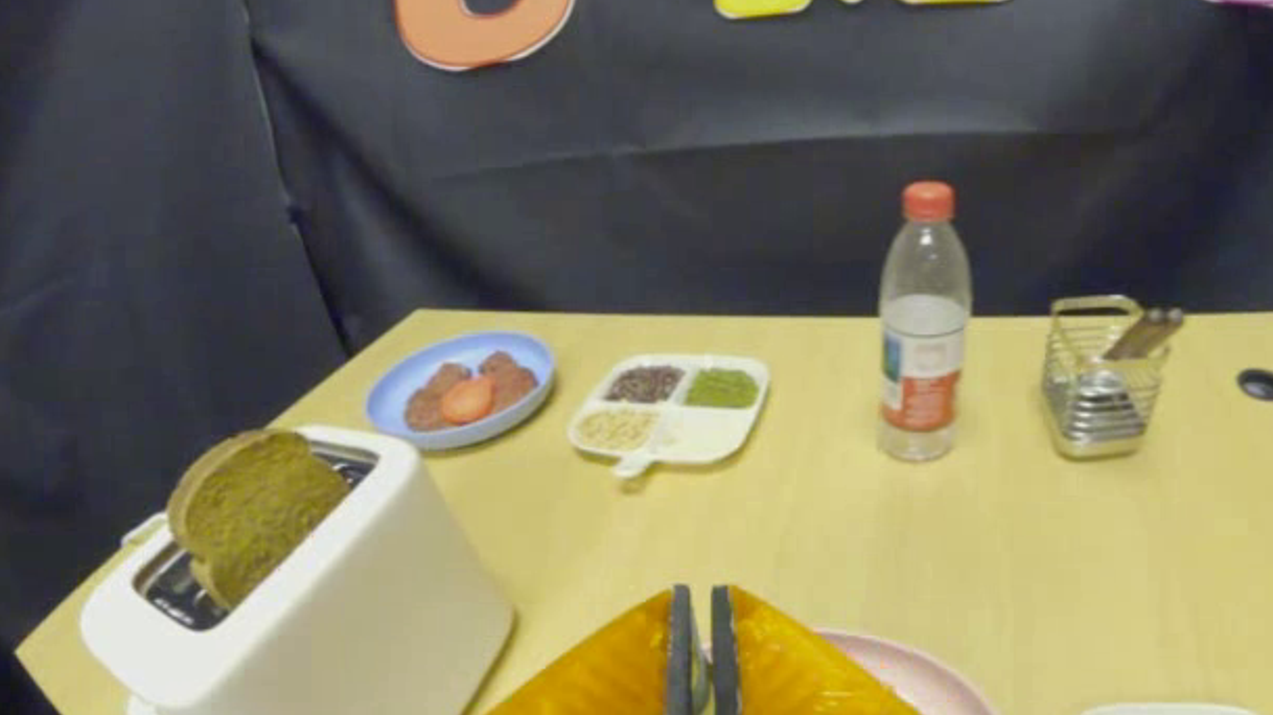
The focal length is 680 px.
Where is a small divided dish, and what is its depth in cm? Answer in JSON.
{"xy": [642, 427], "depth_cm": 55.2}
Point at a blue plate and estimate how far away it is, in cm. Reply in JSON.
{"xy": [475, 343], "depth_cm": 71.3}
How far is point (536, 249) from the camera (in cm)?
91.0
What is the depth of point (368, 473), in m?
0.288
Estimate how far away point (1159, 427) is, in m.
0.464
